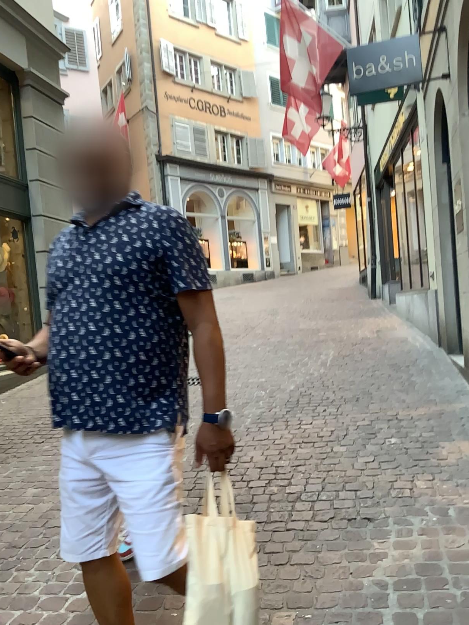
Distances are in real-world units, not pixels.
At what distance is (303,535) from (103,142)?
188 cm

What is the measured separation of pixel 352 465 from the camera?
3.50m

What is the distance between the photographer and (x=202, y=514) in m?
1.55

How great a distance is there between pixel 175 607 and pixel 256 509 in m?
0.90

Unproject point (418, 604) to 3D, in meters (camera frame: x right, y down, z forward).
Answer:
(0.64, 1.01, 2.10)

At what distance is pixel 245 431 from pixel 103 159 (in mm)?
3016

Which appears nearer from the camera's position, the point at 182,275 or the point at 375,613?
the point at 182,275

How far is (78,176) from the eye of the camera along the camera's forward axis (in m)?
1.79

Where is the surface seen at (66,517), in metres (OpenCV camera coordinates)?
(-0.48, 0.59, 1.76)

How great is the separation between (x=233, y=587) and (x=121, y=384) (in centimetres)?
58

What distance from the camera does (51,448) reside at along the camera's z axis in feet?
14.5

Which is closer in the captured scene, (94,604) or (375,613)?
(94,604)

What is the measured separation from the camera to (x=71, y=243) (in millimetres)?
1789

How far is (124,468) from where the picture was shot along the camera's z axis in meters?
1.68

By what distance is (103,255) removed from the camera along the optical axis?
169cm

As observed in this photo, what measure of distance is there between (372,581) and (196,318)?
4.27 feet

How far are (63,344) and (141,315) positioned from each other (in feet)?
0.77

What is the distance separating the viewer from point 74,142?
1.80m

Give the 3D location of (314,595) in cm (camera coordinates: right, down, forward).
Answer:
(29, 103, 222)

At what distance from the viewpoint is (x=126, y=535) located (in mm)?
1777
